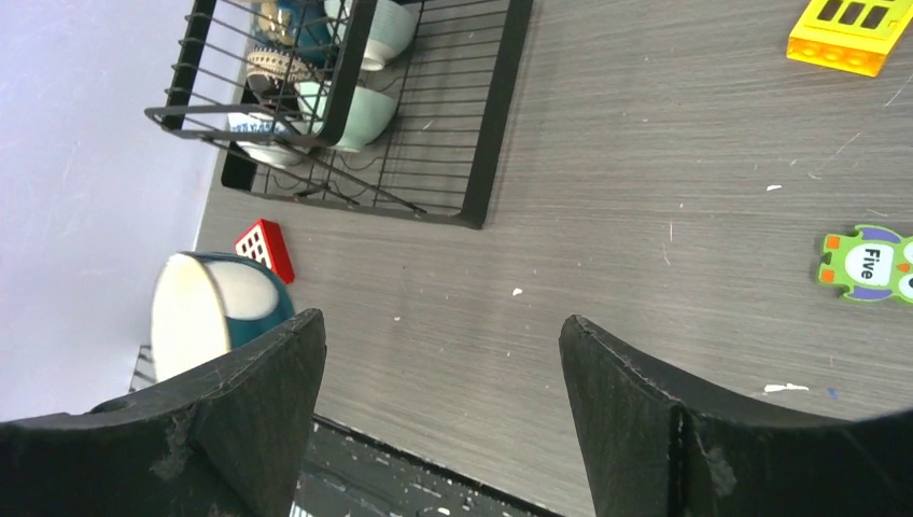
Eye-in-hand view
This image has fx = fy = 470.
(1) Would a 70 centimetres advance of the TCP along its approach vector fall short of the teal-and-white bowl at pixel (371,108)?
Solution: no
(2) For alignment with the teal-and-white bowl at pixel (371,108), is a left correction of the hand required?
Solution: yes
(3) whats the distance to the yellow block from the gripper fingers
Measure in cm.
Solution: 40.1 centimetres
